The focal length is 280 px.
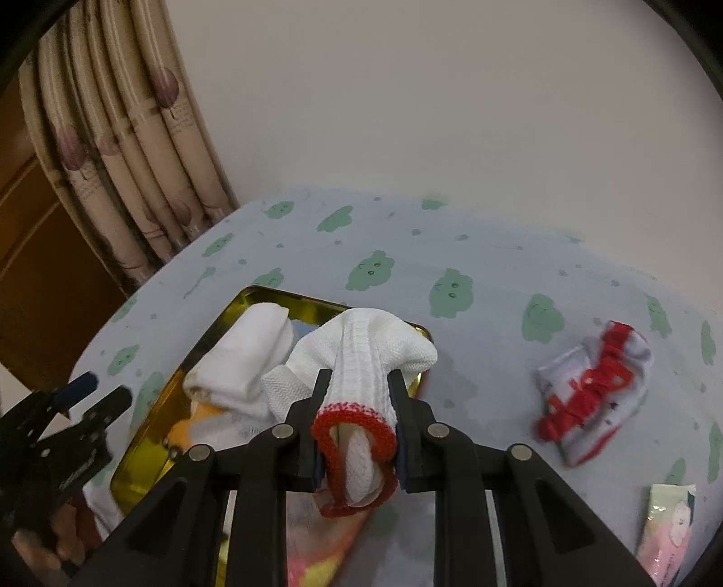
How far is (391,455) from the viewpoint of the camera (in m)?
0.076

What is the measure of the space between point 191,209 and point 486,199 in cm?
72.9

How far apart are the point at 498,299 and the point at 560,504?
237 millimetres

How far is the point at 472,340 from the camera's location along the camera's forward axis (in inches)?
9.15

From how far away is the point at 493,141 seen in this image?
27.3cm

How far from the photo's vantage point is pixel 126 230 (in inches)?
20.53

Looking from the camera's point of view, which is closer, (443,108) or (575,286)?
(575,286)

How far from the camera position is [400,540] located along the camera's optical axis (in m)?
0.134

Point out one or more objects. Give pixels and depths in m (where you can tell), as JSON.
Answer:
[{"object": "cloud-print tablecloth", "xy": [475, 253], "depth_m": 0.302}, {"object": "red-and-white sock", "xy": [597, 389]}, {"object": "red cuff", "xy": [352, 413], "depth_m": 0.072}, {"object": "pink packet", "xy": [669, 524]}, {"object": "gold tin box", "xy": [139, 468]}]

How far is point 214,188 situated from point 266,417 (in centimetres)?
75.1

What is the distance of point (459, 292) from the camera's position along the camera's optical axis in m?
0.270

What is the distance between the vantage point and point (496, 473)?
6.2 centimetres

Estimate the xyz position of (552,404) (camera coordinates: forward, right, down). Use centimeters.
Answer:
(16.3, 14.4, 7.3)

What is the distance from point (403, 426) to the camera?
8.1 cm

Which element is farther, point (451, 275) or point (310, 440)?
point (451, 275)

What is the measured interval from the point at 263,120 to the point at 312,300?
46.2 centimetres

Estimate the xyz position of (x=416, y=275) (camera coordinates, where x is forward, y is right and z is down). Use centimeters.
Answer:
(29.5, 6.1, -3.4)

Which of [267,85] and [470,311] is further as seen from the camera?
[267,85]
